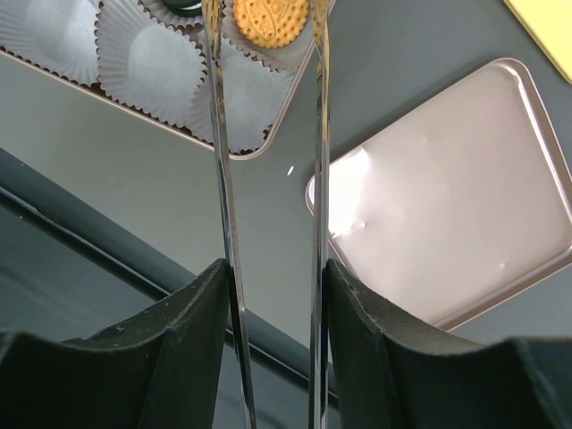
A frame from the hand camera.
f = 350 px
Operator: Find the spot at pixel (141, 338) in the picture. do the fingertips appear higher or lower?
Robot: Higher.
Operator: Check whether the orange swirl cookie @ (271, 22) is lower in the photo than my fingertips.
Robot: No.
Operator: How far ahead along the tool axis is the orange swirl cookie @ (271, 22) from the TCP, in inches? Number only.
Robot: 6.2
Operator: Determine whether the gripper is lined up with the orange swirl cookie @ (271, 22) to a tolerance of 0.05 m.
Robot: Yes.
